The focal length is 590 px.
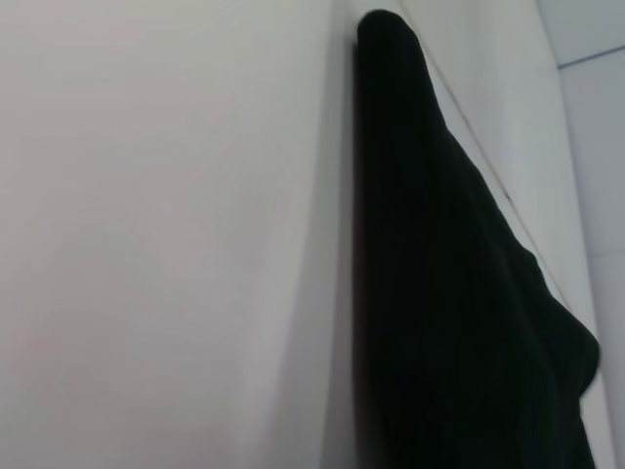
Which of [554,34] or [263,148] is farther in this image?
[554,34]

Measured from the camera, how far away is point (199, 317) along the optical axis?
154 millimetres

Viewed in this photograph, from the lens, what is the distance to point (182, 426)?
5.57 inches

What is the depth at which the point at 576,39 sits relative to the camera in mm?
1058

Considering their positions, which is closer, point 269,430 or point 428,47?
point 269,430

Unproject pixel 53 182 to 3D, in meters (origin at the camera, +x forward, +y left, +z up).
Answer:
(0.124, 0.052, 0.012)

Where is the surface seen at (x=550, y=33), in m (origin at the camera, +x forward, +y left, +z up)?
(1.056, -0.430, 0.360)

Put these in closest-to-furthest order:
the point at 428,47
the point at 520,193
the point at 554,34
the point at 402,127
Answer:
the point at 402,127 < the point at 428,47 < the point at 520,193 < the point at 554,34

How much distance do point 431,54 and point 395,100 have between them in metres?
0.157

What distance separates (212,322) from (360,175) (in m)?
0.124

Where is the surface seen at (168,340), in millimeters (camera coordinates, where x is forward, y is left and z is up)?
(143, 33, -25)

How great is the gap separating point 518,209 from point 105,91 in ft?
1.561

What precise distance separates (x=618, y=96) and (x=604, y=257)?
299 mm

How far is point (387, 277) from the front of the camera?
0.231 m

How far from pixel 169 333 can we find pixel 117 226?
0.029m

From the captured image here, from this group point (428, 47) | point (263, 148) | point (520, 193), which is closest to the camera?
point (263, 148)

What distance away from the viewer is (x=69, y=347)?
4.72 inches

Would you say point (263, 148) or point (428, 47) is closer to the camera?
point (263, 148)

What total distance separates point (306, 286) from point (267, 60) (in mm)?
81

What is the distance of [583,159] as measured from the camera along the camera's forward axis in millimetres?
1011

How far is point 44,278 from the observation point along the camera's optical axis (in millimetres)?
118

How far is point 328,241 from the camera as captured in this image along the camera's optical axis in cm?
22.3

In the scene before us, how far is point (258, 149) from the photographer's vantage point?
19.3cm
